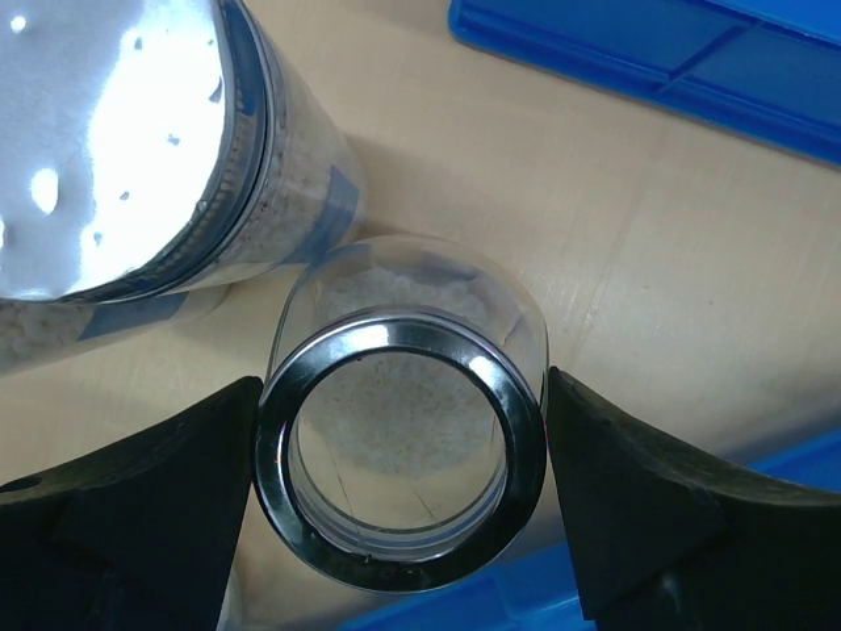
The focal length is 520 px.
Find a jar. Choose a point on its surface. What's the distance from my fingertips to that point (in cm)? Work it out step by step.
Where the fingertips would meet: pixel (404, 386), depth: about 14.9 cm
Jar: pixel (389, 347), depth: about 12.2 cm
Forward = object depth - fingertip depth = 12.2 - 14.9 = -2.7 cm
Right of the fingertips: about -0.3 cm
Down from the fingertips: about -1.3 cm
Straight-line distance = sqrt(forward^2 + right^2 + down^2) = sqrt((-2.7)^2 + (-0.3)^2 + (-1.3)^2) = 3.0 cm
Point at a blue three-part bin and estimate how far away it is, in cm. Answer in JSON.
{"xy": [752, 66], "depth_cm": 16.5}
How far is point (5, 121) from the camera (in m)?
0.068
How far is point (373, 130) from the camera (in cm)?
21.2
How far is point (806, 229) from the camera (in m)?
0.216
